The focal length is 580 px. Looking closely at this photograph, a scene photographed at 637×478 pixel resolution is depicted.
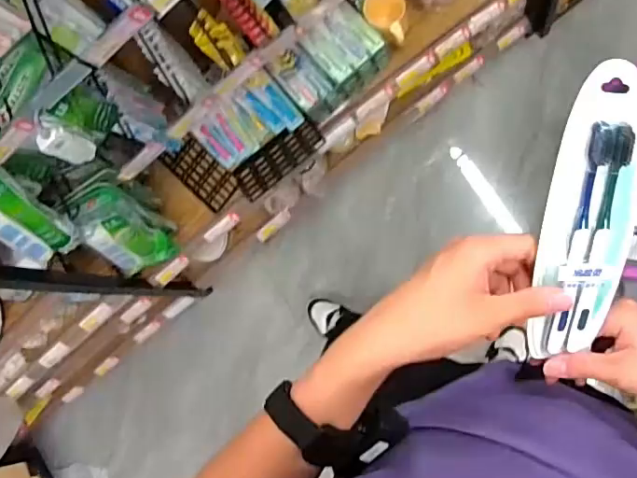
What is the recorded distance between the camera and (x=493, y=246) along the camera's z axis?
37.6 centimetres

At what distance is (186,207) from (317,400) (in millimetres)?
1002

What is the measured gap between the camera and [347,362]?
1.283 ft

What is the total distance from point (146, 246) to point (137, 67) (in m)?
0.425

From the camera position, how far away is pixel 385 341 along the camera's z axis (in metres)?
0.387

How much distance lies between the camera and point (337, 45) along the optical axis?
3.802 feet

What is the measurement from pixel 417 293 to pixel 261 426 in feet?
0.491

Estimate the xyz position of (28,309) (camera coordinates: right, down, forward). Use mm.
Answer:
(-602, 160, 1078)

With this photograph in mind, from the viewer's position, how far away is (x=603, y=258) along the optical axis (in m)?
0.368

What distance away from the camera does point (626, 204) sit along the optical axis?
1.148ft

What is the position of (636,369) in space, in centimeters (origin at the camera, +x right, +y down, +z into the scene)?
(23.5, 10.6, 38.1)

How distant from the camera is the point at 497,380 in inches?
21.50

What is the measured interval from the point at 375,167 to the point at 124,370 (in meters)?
1.001

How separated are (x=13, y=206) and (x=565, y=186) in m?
0.814

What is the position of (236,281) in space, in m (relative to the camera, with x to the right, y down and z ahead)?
(-0.233, 0.124, 1.630)

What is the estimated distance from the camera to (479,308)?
1.208 ft

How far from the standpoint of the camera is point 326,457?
427 millimetres

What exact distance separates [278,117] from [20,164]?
0.569 metres
